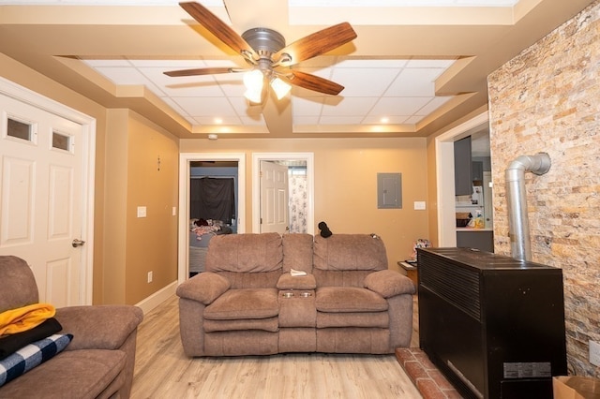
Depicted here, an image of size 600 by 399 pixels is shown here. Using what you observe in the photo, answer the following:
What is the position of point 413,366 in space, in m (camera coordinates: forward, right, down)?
(1.99, 0.80, 1.18)

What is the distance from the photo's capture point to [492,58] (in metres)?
2.10

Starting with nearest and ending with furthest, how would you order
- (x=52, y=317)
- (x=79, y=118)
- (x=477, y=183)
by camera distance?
(x=52, y=317) → (x=79, y=118) → (x=477, y=183)

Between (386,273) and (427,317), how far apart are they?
469 mm

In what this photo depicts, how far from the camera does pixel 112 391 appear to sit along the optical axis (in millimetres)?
1371

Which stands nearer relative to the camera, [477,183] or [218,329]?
[218,329]

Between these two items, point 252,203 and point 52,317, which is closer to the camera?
point 52,317

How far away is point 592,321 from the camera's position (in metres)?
1.59

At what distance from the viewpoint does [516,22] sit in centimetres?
169

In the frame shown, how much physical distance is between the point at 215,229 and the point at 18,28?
4168 mm

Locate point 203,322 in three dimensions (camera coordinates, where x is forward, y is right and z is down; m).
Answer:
(2.19, -0.75, 0.96)

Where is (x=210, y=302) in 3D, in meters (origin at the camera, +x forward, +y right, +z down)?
(2.21, -0.70, 0.81)

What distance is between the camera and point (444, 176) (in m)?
3.92

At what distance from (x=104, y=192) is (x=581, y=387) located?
3.94m

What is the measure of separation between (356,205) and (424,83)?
2.05 metres

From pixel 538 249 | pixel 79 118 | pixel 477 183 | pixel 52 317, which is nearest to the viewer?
pixel 52 317

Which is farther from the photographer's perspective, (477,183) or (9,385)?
(477,183)

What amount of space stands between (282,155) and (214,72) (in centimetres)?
272

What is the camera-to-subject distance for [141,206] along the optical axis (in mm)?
3273

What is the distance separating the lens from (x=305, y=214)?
6.55m

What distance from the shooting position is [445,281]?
1854mm

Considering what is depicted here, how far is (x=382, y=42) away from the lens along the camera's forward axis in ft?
6.11

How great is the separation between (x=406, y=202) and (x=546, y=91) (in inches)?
102
